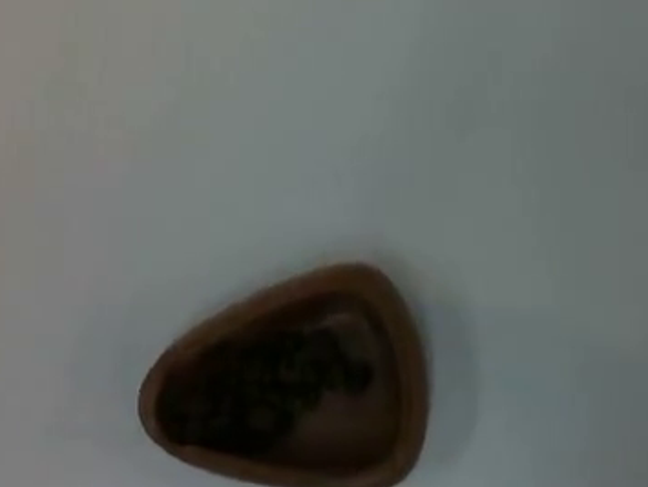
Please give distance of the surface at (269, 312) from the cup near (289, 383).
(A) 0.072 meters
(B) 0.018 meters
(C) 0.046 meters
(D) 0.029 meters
(D) 0.029 meters
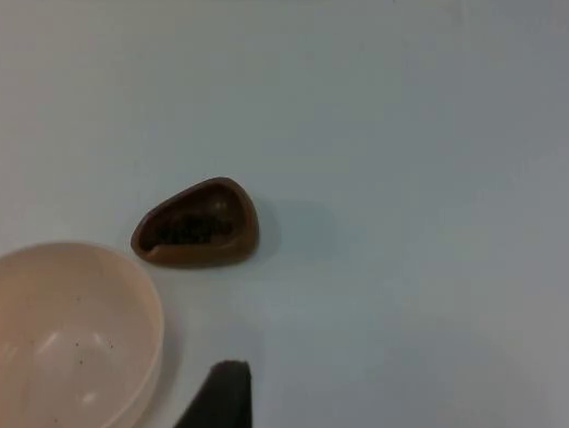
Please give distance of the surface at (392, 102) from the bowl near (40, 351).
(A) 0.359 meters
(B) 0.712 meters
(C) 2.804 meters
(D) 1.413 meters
(A) 0.359 meters
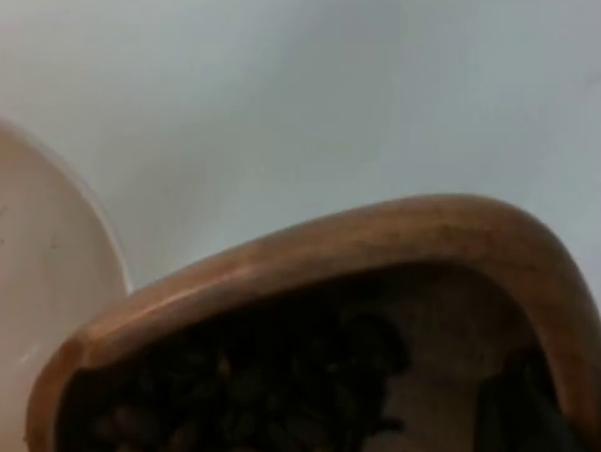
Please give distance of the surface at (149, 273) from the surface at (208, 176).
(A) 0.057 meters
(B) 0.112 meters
(A) 0.057 meters
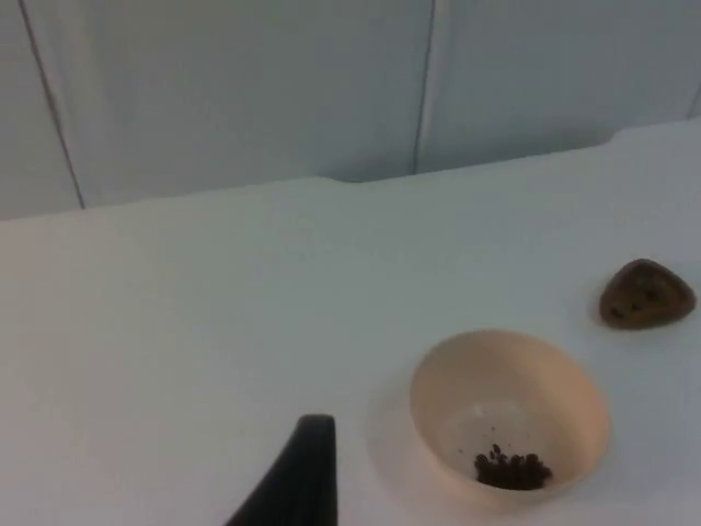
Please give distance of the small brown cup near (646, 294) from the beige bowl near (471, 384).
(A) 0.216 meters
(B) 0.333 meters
(A) 0.216 meters
